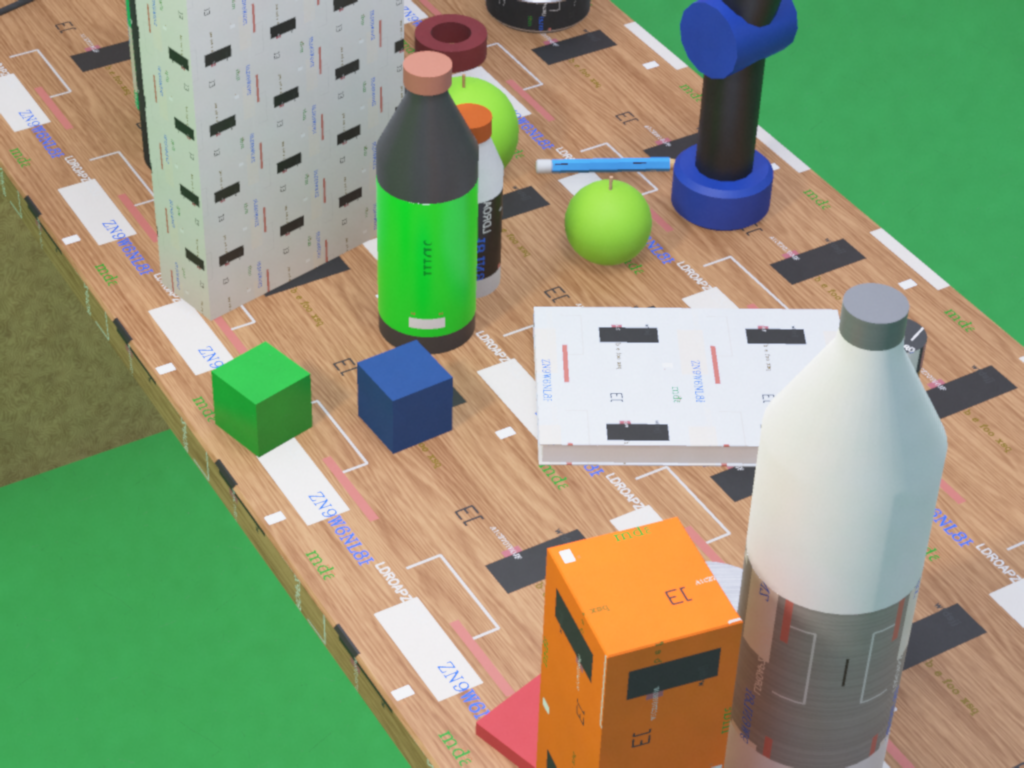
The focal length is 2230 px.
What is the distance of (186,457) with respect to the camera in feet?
8.22

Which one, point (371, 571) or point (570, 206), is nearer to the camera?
point (371, 571)

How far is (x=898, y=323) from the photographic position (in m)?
1.00

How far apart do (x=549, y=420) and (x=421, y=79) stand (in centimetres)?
22.5

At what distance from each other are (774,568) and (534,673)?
0.718ft

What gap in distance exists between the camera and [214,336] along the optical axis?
147.1 centimetres

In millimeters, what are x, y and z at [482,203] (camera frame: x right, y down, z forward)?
(-19, -118, 1461)

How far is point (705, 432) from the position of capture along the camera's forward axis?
1.38m

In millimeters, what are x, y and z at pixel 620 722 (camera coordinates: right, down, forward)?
(50, 157, 1034)

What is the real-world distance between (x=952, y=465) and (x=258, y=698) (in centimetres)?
102.6

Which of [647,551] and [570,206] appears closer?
[647,551]

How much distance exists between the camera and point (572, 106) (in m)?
1.70

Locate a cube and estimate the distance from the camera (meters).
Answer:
(262, 399), 1.356 meters

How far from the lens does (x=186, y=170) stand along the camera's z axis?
4.650 ft

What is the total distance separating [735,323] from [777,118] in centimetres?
165.0

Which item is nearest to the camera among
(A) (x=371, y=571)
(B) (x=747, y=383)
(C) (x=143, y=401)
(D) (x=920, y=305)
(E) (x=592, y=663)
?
(E) (x=592, y=663)

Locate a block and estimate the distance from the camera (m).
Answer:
[405,396], 1.363 m

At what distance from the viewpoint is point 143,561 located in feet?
7.79

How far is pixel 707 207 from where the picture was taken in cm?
156.3
